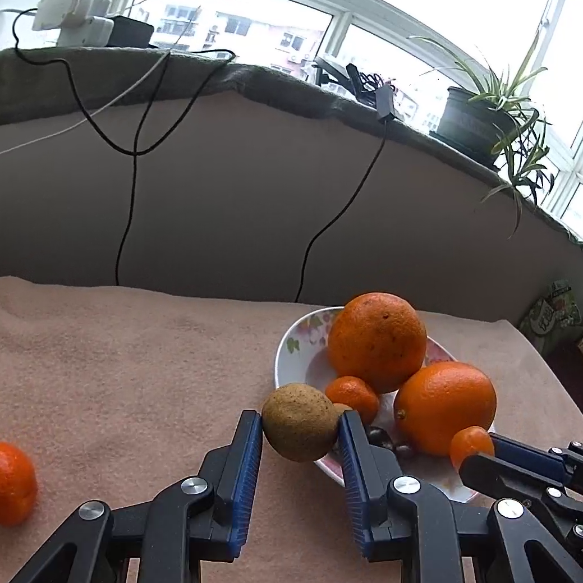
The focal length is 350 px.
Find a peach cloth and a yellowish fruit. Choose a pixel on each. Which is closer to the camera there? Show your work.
Peach cloth: at (118, 388), depth ≈ 18.8 cm
Yellowish fruit: at (299, 415), depth ≈ 11.1 cm
Comparison: 11.1 < 18.8
Answer: yellowish fruit
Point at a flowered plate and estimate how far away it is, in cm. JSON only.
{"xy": [302, 359], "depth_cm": 23.5}
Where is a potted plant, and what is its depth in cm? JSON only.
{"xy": [501, 119], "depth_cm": 37.7}
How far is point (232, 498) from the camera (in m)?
0.072
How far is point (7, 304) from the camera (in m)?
0.192
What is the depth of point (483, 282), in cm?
62.0
